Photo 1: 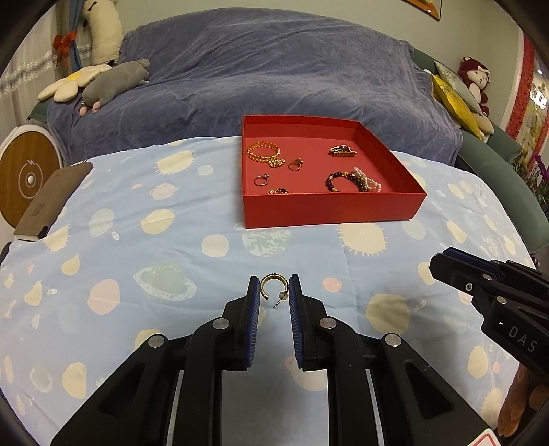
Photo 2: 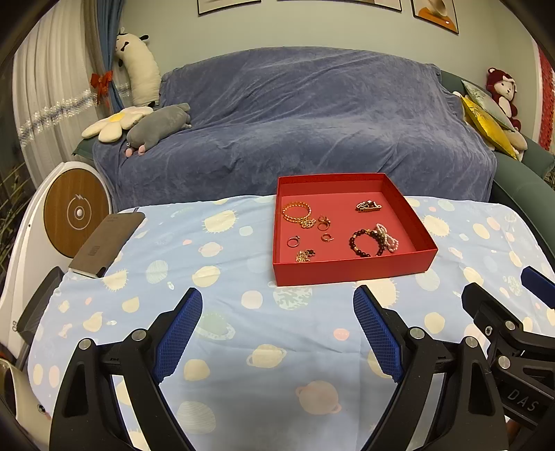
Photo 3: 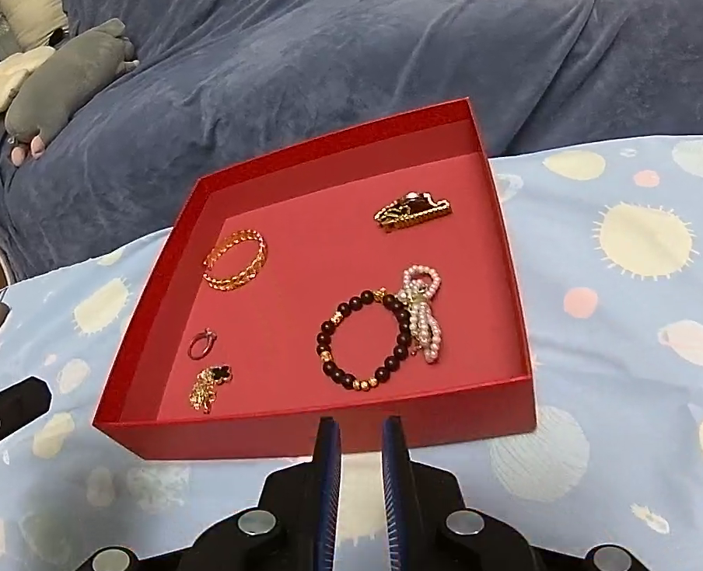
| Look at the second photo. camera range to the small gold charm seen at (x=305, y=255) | 13.2 inches. |
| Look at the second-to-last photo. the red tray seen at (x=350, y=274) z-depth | 10.9 inches. |
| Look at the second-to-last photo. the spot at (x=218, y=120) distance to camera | 43.5 inches. |
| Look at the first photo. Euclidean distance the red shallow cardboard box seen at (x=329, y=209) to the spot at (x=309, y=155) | 6.5 inches. |
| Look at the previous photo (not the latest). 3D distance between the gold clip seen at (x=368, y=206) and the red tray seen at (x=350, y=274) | 7.3 inches. |
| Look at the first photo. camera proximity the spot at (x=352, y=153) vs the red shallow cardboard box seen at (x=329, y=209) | The red shallow cardboard box seen at (x=329, y=209). |
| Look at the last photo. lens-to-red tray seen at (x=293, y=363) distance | 11.3 inches. |
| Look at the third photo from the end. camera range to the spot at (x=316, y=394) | 5.2 inches. |
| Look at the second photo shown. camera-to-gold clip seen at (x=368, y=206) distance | 15.9 inches. |
